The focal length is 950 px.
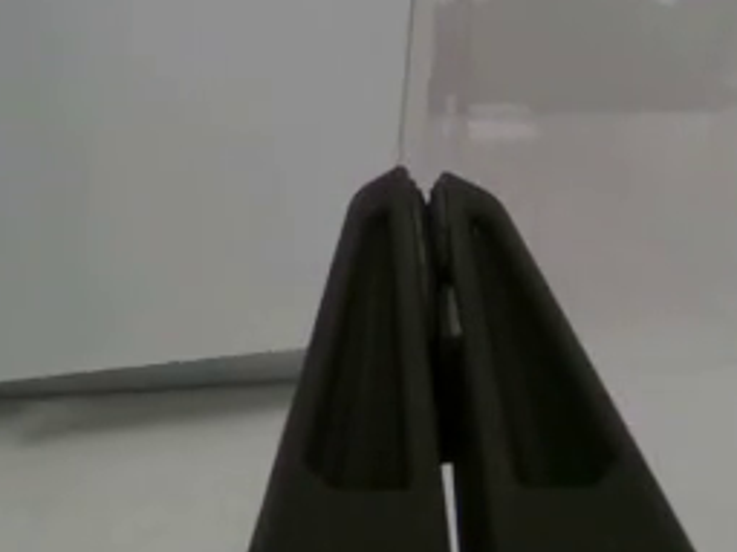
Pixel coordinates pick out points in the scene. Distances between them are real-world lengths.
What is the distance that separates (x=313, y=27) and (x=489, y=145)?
58.5 cm

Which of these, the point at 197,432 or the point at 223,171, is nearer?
the point at 223,171

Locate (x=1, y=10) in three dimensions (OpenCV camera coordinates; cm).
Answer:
(-23.7, -17.4, 61.0)

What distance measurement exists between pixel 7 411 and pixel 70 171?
11.79 inches

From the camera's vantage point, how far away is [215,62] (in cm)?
65.0

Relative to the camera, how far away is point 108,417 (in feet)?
2.887

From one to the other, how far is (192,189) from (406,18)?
206mm

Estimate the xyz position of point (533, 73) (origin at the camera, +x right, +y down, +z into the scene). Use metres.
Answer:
(0.240, -0.288, 1.338)

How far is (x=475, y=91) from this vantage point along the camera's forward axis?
1347 millimetres

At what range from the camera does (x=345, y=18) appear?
2.097 feet

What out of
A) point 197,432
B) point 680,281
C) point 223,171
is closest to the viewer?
point 223,171

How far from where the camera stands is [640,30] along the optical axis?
131.3 centimetres

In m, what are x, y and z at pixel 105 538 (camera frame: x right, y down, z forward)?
(-0.214, 0.217, 0.796)

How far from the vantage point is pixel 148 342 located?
819mm

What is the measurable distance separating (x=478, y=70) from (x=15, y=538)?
86.3cm

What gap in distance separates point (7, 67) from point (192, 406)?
0.374 m

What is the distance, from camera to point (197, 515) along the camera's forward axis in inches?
32.00

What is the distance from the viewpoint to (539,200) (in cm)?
112.3

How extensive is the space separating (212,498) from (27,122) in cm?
35.5

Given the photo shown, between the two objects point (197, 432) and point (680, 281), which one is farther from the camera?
point (680, 281)

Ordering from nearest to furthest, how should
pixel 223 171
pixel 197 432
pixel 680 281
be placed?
pixel 223 171 → pixel 197 432 → pixel 680 281

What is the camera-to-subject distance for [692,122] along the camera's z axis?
124.3 centimetres
